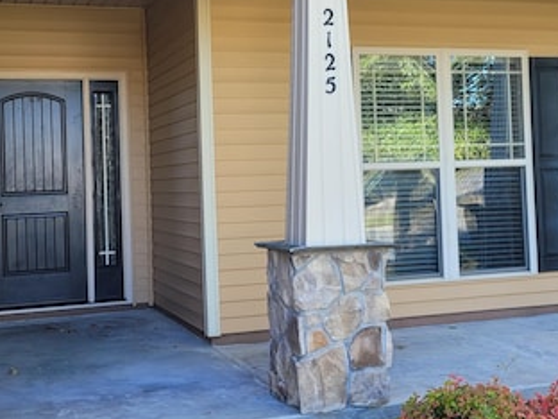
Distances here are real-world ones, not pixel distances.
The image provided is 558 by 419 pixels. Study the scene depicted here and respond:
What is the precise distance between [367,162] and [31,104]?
8.84 feet

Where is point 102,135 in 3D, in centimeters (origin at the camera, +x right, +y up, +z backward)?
(-142, 60, -659)

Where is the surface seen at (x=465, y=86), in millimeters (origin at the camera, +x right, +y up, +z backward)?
(1360, 896, -6016)

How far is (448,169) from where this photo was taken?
5916mm

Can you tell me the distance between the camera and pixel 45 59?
20.9ft

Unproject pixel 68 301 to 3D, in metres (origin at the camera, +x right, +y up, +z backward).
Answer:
(-1.66, -0.72, -6.53)

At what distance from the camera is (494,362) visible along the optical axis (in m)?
4.71

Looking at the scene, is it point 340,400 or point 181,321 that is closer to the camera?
point 340,400

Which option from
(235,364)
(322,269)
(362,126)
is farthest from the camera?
(362,126)

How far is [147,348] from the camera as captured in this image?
5.16 metres

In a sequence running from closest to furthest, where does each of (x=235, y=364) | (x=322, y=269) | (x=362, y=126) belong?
(x=322, y=269) → (x=235, y=364) → (x=362, y=126)

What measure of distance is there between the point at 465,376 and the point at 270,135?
6.66 feet

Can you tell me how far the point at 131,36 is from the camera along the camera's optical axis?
660 centimetres

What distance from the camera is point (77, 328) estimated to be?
5.85 metres

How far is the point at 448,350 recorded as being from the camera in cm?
504

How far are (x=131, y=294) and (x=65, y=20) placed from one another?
224 cm

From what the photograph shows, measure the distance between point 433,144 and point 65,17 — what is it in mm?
3023

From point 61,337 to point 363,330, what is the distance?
2536mm

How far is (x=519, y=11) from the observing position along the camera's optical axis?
242 inches

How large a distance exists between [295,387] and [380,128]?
2520mm

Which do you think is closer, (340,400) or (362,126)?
(340,400)

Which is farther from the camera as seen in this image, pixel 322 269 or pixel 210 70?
pixel 210 70

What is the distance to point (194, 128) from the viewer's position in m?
5.43
